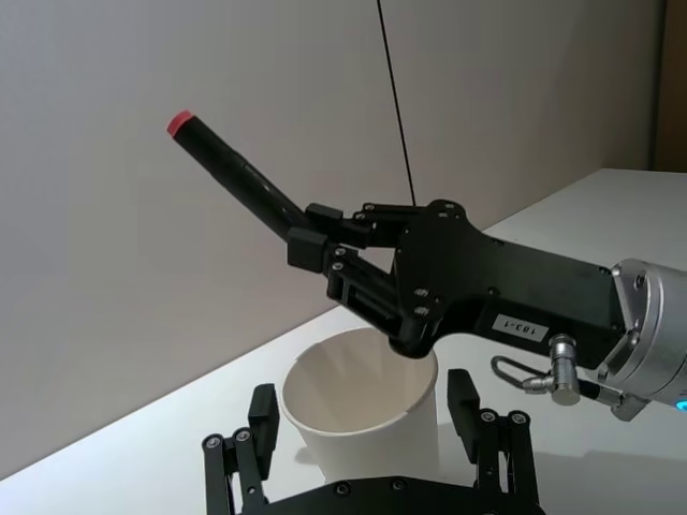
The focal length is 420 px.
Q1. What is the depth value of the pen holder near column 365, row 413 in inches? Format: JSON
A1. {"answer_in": 11.0}

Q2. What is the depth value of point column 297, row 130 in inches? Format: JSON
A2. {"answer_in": 18.0}

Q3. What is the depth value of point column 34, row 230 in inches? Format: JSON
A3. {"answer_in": 14.0}

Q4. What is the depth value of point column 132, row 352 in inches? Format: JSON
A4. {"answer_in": 16.6}

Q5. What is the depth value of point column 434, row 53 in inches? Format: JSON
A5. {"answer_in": 20.5}

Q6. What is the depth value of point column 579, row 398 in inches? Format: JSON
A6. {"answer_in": 6.0}

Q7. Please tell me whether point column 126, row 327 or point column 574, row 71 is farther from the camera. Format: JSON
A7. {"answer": "point column 574, row 71"}

